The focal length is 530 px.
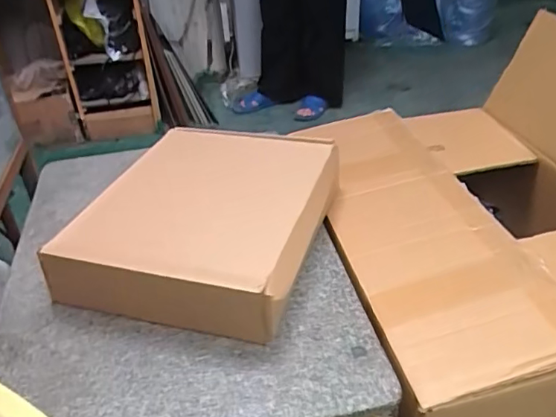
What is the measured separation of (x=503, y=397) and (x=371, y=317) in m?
0.154

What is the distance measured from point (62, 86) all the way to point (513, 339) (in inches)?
73.12

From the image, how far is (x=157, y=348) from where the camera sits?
573 mm

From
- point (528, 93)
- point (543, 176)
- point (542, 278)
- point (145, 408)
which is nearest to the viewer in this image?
point (145, 408)

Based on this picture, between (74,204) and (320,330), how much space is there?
46.1cm

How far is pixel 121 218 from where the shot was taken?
27.57 inches

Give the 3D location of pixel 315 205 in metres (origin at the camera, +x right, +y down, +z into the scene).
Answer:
(0.045, -0.003, 0.639)

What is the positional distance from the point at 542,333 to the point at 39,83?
6.470 ft

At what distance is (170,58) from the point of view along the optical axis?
186.1 centimetres

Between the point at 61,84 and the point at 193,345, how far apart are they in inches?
65.45

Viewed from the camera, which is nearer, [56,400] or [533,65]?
[56,400]

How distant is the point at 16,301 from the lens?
0.648m

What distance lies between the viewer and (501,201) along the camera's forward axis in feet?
3.050

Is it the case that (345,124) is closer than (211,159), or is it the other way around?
(211,159)

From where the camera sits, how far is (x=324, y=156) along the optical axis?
29.23 inches

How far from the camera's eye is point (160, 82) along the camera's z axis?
203.0 cm

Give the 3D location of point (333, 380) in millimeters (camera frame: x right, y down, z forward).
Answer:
(54, 169, 522)

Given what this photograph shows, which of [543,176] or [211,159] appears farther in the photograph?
[543,176]

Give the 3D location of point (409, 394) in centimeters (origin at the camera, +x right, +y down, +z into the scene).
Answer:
(12.7, 17.9, 50.9)

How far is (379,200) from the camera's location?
756mm

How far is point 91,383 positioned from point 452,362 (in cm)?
35.9

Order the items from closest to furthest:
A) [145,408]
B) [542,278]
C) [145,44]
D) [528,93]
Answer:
[145,408]
[542,278]
[528,93]
[145,44]

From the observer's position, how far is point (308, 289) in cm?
63.2
